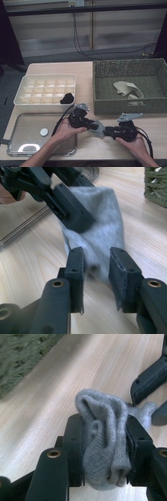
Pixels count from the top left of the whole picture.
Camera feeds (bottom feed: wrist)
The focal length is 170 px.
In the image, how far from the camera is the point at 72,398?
0.147m

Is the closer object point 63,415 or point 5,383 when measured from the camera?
point 5,383

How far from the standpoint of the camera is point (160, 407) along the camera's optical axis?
119 millimetres

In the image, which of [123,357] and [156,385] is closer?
[156,385]

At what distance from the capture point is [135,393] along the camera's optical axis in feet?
0.429

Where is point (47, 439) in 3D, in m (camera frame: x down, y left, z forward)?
(0.016, 0.026, 0.123)

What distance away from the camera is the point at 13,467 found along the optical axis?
10.7cm

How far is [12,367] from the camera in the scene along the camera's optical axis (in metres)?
0.113

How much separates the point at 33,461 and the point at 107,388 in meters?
0.098

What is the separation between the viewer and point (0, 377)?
0.343 ft

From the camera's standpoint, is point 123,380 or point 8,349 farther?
point 123,380

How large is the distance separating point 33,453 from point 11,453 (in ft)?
0.047

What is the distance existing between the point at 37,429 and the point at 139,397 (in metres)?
0.083

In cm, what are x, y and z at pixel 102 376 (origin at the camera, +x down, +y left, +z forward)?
(-4.2, -1.9, 17.2)

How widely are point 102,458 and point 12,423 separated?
0.246 ft

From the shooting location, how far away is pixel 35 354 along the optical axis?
134 mm

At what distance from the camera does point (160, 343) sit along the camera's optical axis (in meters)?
0.246
